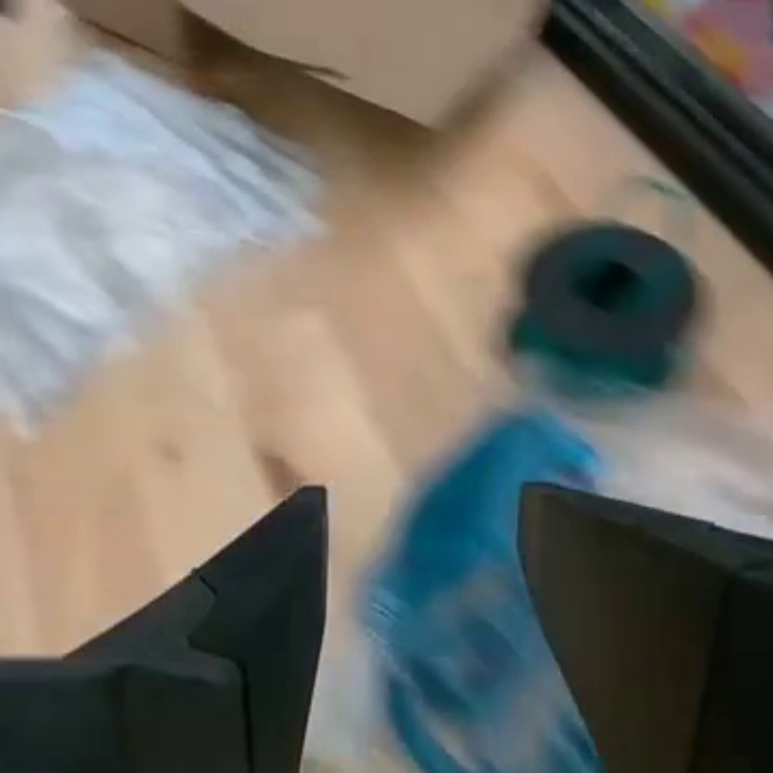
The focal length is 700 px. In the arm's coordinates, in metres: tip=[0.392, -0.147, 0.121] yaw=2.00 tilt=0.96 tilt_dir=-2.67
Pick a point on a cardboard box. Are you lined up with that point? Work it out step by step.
Cardboard box: at (404, 52)
Spot straight below the gripper: (416, 654)
Offset right in the image: about 0.004 m
Offset up in the image: about 0.269 m
Image right, in the arm's axes = (cos(yaw), sin(yaw)) = (cos(2.00), sin(2.00)) = (-0.416, 0.909)
Image up, in the arm's axes = (-sin(yaw), cos(yaw)) = (-0.909, -0.416)
Move = offset right * image right + offset up * image up = 0.004 * (-0.416, 0.909) + 0.269 * (-0.909, -0.416) = (-0.246, -0.108) m
Goal = tip + move = (0.392, -0.147) + (-0.246, -0.108) = (0.146, -0.255) m
Distance to move = sqrt((-0.246)^2 + (-0.108)^2) = 0.269 m
Lined up (within 0.02 m)? 0.269 >= 0.02, so no
